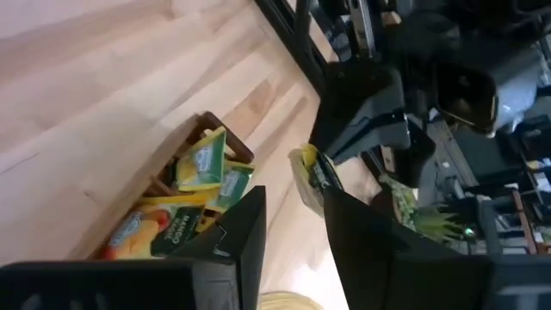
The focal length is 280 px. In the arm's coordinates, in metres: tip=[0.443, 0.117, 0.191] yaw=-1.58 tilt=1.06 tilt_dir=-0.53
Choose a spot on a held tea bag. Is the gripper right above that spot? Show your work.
Held tea bag: pixel (312, 176)
Where the gripper would land: (163, 246)
Offset right in the picture ≈ 0.043 m
Offset up in the picture ≈ 0.033 m
Picture right, in the arm's axes = (cos(yaw), sin(yaw)) = (cos(-1.58), sin(-1.58)) = (-0.009, -1.000)
Picture up, in the arm's axes = (-sin(yaw), cos(yaw)) = (1.000, -0.009)
Move = offset right × picture right + offset up × picture up = 0.043 × (-0.009, -1.000) + 0.033 × (1.000, -0.009) = (0.033, -0.043) m
Target = tip + move = (0.443, 0.117) + (0.033, -0.043) = (0.476, 0.074) m
Distance to move = √(0.033² + (-0.043)²) = 0.054 m
Lined up (within 0.02 m)? 0.054 ≥ 0.02, so no
